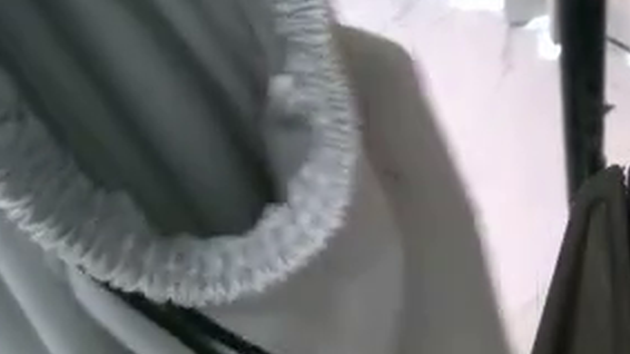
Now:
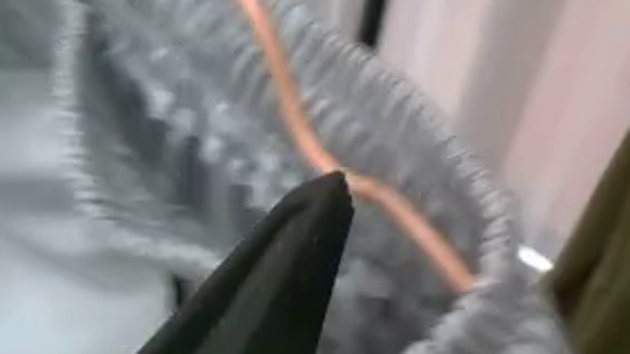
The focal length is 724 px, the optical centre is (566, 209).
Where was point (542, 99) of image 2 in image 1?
out of view
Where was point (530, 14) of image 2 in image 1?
out of view
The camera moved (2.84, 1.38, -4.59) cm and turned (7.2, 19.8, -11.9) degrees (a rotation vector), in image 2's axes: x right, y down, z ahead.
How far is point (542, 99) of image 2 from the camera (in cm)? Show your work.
Match in image 1: out of view, so can't triangulate
Depth by eye ~ 149.5 cm
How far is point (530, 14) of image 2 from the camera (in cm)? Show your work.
Match in image 1: out of view, so can't triangulate
Depth by eye ~ 138.0 cm
